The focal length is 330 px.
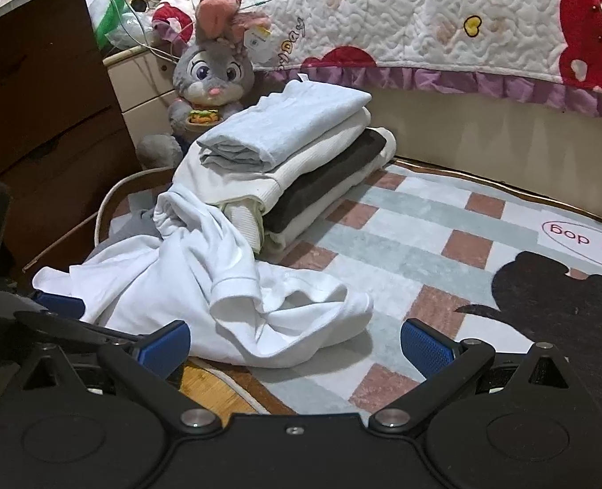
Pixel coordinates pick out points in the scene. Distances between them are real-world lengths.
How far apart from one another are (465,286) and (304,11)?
2.154 feet

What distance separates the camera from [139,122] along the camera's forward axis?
31.55 inches

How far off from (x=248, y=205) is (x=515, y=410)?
395 mm

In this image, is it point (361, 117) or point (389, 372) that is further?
point (361, 117)

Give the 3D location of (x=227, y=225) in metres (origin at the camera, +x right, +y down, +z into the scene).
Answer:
(-0.098, -0.025, 0.431)

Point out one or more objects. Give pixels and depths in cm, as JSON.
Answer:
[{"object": "grey plush rabbit", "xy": [210, 83], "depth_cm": 69.6}, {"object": "dark wooden cabinet", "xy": [32, 110], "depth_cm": 40.9}, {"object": "quilted bedspread", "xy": [453, 8], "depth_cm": 42.1}]

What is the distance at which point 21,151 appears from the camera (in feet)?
1.371

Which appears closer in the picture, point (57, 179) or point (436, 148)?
point (57, 179)

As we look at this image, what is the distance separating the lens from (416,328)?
0.121 m

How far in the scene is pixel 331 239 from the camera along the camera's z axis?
51.8 cm

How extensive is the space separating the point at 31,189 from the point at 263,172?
0.458 m

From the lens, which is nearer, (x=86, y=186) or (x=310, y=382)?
(x=310, y=382)

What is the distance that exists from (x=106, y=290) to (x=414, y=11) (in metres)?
0.695

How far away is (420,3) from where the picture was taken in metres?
0.453

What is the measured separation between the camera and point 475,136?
0.552m

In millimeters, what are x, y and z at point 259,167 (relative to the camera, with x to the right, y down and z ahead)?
(-55, -103, 430)

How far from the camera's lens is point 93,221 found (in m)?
0.585

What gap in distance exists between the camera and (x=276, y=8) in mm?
656
